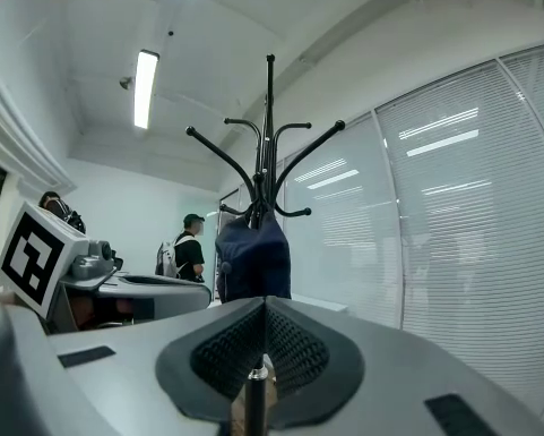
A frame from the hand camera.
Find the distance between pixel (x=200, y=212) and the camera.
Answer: Roughly 344.9 centimeters from the viewpoint.
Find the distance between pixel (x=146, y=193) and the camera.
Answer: Roughly 289.9 centimeters from the viewpoint.
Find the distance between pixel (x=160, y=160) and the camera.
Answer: Roughly 307.8 centimeters from the viewpoint.
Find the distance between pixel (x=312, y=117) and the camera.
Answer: Roughly 175.0 centimeters from the viewpoint.
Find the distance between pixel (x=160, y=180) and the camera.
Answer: Roughly 306.0 centimeters from the viewpoint.
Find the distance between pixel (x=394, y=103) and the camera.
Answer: Roughly 102.9 centimeters from the viewpoint.
